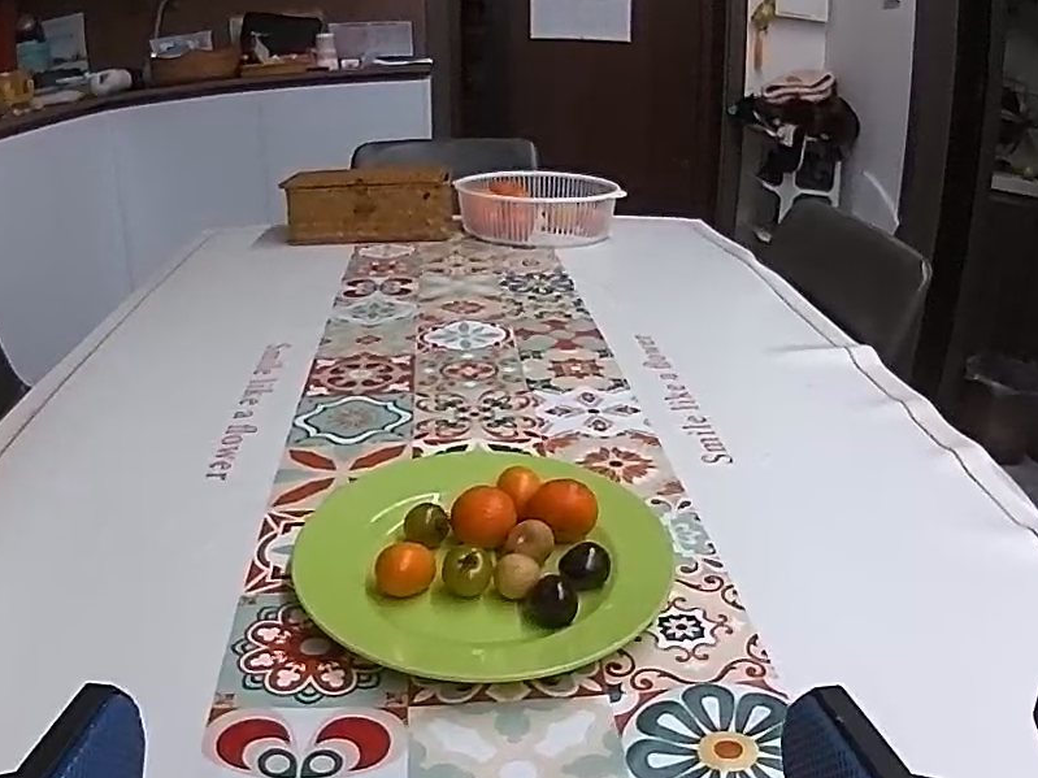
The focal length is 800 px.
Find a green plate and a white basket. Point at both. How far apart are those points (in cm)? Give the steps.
Green plate: pixel (341, 609), depth ≈ 41.8 cm
White basket: pixel (538, 208), depth ≈ 111.2 cm
Difference in the image plane ≈ 48.3 cm
Depth difference = 111.2 - 41.8 = 69.4 cm
Straight-line distance = √(difference in the image plane² + depth difference²) = √(48.3² + 69.4²) = 84.6 cm
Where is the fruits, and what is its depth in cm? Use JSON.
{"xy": [470, 572], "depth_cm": 43.2}
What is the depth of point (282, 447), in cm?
60.9
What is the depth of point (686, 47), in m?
2.288
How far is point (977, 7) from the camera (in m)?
1.474
